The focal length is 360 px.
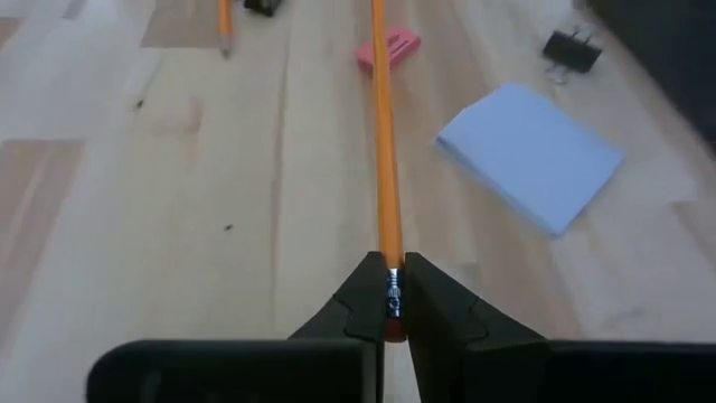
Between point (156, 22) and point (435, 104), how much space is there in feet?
0.61

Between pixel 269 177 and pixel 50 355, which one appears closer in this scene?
pixel 50 355

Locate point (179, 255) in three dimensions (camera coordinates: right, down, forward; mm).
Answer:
(-75, 22, 153)

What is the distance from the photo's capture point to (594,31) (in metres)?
0.27

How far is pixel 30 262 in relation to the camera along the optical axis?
0.484 ft

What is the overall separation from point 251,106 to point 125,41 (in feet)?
0.32

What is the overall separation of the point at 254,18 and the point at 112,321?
20.0 cm

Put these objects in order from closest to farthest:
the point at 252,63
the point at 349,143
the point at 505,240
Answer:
the point at 505,240, the point at 349,143, the point at 252,63

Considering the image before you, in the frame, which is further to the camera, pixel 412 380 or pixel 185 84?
pixel 185 84

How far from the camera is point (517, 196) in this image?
0.18 m

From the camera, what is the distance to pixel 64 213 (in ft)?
0.52

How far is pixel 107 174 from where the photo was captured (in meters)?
0.17

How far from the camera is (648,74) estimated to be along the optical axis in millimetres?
242

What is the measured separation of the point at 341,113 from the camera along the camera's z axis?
0.20m

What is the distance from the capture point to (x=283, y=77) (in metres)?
0.21

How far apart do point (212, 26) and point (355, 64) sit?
9.8cm

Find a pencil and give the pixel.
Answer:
[383,147]

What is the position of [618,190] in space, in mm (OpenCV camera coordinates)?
(136, -6, 189)
